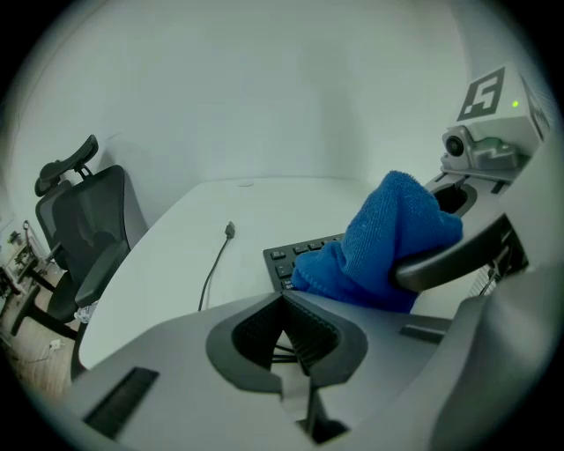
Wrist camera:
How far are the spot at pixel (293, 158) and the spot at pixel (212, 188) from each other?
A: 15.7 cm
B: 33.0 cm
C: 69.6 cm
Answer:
B
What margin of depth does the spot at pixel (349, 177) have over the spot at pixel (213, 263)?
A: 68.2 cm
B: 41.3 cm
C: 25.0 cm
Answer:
B
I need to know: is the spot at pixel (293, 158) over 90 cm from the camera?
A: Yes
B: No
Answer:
B
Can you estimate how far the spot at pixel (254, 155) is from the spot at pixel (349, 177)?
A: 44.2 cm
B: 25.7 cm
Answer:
A
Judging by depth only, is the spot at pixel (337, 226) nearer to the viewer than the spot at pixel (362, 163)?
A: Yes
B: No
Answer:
A
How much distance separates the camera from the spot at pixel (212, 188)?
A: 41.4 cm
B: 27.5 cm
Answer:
A
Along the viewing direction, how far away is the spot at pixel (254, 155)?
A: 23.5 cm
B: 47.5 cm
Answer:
B
